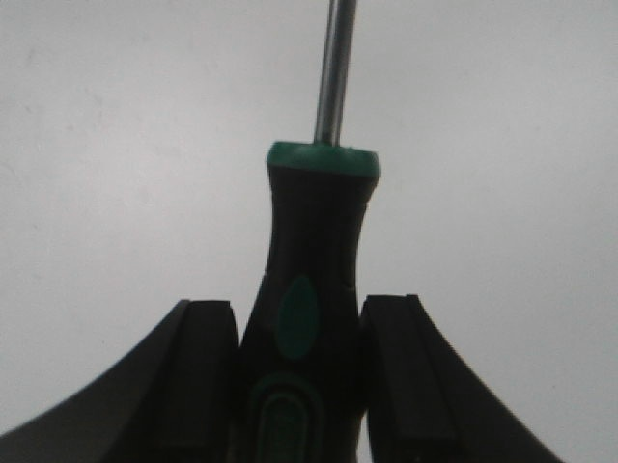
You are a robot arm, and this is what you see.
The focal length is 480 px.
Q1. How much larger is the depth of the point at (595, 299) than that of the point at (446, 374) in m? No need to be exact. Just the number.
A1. 0.25

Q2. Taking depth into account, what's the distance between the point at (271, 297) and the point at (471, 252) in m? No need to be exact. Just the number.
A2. 0.28

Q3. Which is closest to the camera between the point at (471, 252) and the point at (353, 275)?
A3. point at (353, 275)

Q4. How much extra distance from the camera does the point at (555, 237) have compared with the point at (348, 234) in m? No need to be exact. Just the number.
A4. 0.25

